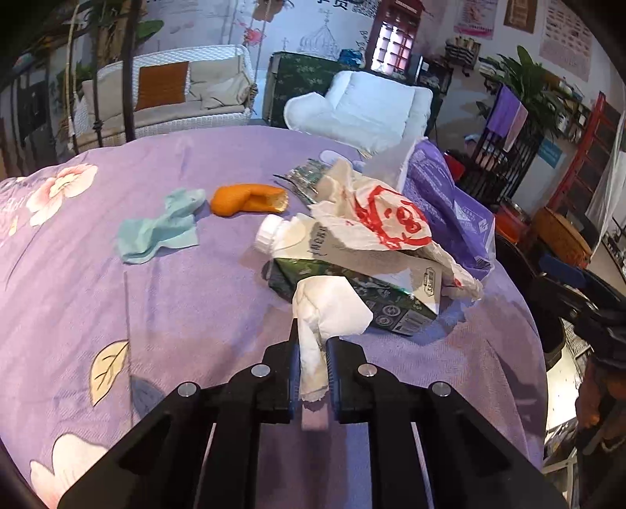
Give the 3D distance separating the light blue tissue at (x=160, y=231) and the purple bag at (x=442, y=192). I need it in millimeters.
I get 232 mm.
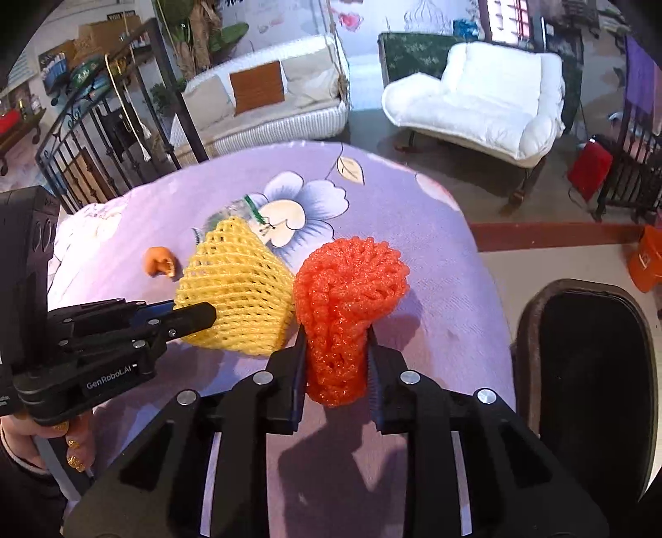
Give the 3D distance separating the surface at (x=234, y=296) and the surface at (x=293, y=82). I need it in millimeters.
I get 1655 mm.
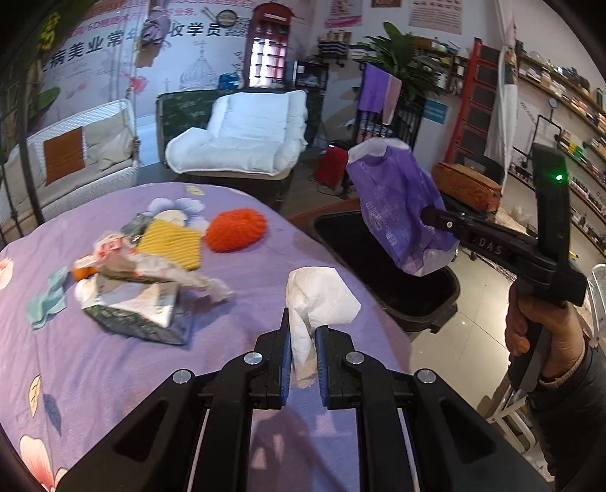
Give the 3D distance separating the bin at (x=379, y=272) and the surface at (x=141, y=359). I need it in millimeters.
I get 511 mm.
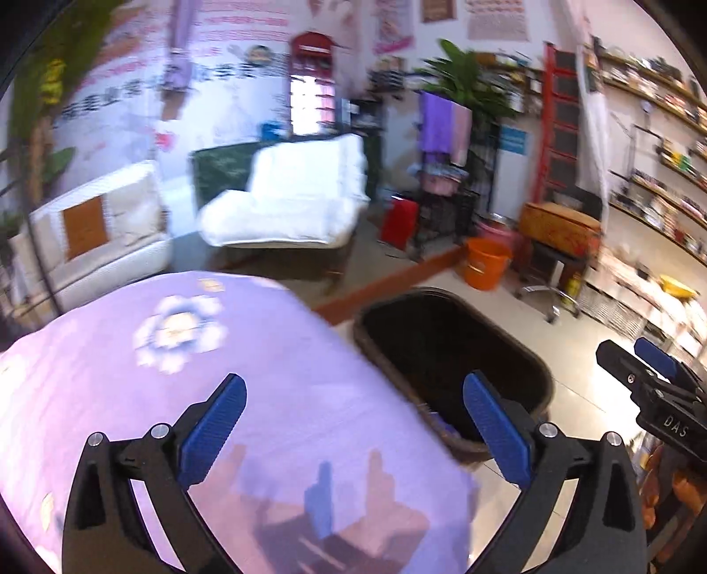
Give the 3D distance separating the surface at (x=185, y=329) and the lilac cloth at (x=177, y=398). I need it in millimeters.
I get 106 mm.
